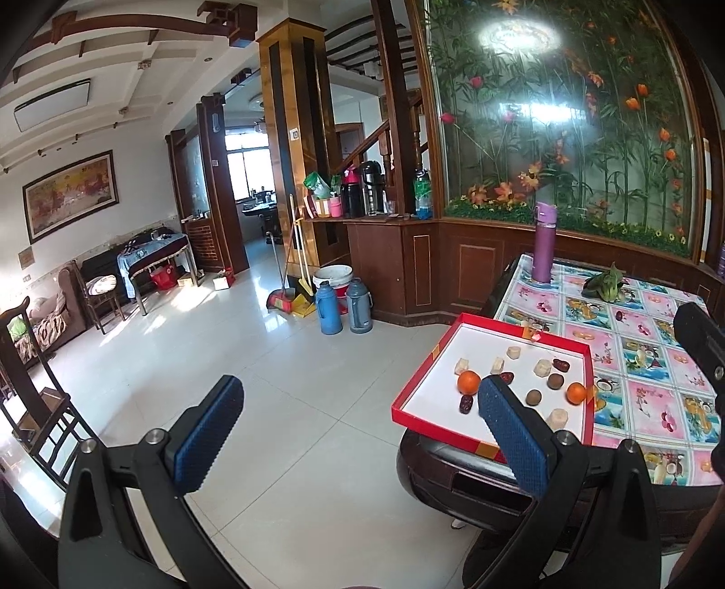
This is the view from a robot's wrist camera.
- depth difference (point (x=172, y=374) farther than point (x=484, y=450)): 4.4 ft
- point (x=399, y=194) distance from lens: 5.5 ft
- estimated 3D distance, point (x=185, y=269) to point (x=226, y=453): 10.5 ft
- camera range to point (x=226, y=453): 3.4 ft
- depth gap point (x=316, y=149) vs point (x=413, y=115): 1.4 ft
